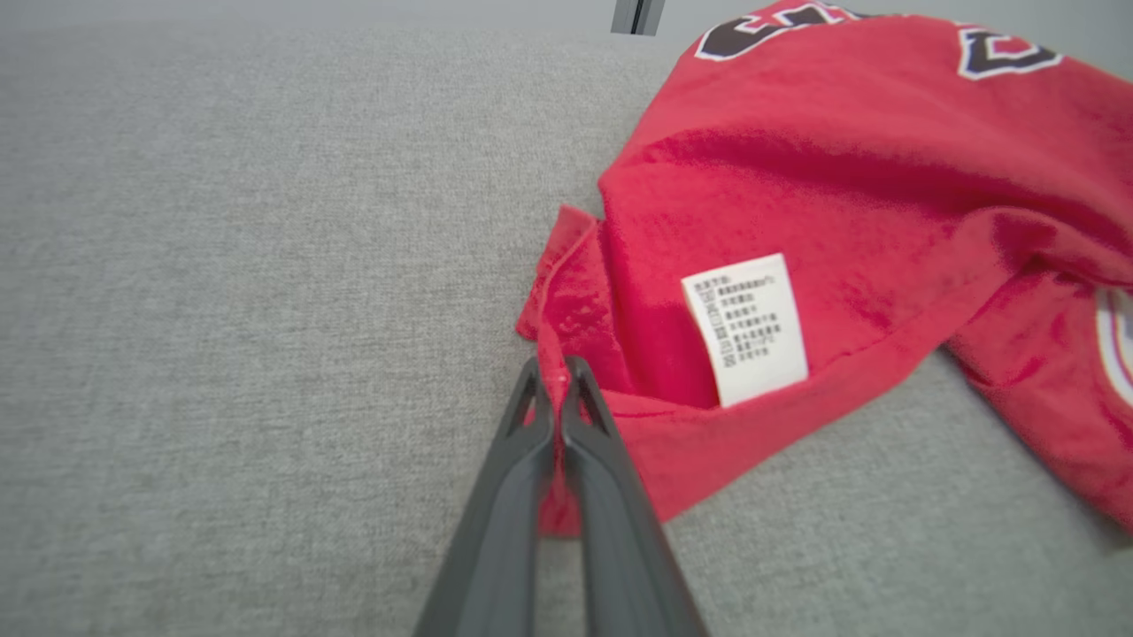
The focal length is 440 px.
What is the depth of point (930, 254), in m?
0.136
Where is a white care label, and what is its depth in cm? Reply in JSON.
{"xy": [748, 330], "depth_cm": 10.7}
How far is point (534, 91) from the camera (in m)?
0.218
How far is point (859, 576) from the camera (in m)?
0.107
